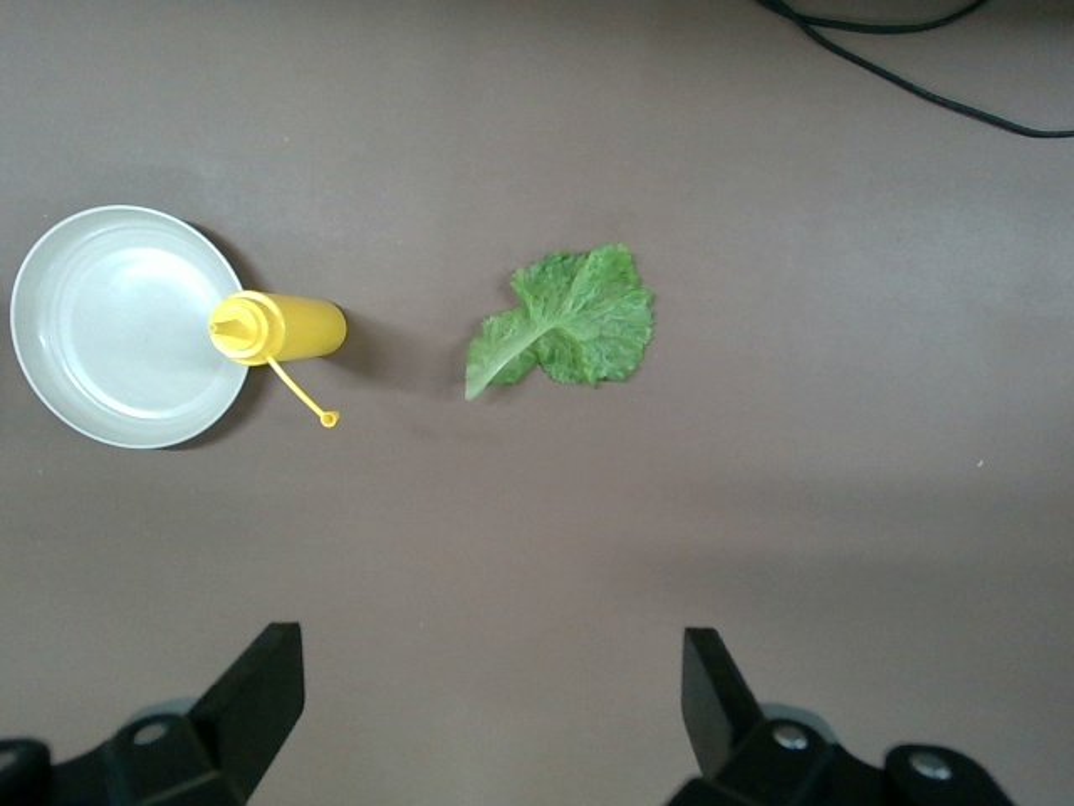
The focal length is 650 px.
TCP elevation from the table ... 0.399 meters
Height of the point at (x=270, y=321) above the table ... 0.144 meters
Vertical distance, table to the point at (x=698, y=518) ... 0.000 meters
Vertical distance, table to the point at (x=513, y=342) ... 0.026 meters
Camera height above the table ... 0.553 meters
